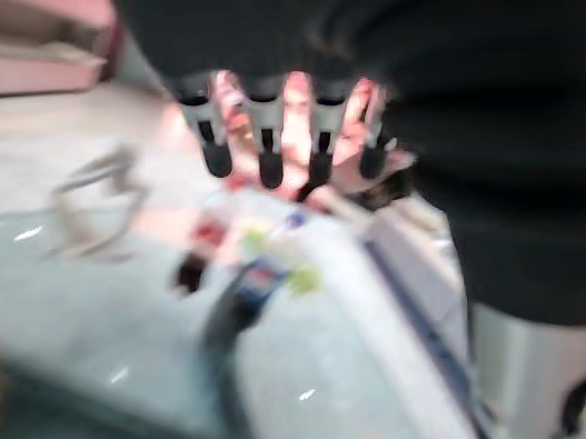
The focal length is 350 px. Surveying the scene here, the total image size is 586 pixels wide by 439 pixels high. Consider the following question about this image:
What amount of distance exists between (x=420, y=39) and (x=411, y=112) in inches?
0.72

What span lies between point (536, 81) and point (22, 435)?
416 mm

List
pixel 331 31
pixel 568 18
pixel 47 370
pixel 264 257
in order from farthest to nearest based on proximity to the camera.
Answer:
1. pixel 264 257
2. pixel 47 370
3. pixel 331 31
4. pixel 568 18

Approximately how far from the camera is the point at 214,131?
0.183 m

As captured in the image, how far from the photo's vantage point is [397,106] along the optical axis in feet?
0.290

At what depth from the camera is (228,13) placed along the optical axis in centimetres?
8.9

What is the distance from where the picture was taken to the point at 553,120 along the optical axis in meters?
0.066

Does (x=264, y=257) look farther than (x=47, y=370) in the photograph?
Yes

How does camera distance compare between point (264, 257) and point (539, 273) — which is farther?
point (264, 257)

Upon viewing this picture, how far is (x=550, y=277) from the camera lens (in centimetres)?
9.5

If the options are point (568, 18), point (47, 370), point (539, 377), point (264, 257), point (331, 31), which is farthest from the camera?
point (264, 257)

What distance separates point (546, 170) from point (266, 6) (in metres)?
0.070

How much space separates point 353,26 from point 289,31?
19 millimetres

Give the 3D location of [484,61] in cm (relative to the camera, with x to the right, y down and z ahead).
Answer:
(3.5, -2.9, 6.7)

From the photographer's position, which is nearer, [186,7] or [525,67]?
[525,67]

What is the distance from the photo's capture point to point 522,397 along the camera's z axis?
0.168 metres

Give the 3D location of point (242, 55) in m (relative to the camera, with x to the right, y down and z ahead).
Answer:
(-0.014, -0.044, 0.101)

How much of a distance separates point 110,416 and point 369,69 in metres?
0.392

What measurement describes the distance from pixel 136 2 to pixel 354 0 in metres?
0.054

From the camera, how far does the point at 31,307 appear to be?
1.326ft

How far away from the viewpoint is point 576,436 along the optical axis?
176 mm

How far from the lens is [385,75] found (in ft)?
0.270

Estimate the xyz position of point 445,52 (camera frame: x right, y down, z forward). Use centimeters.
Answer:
(2.9, -3.1, 6.9)
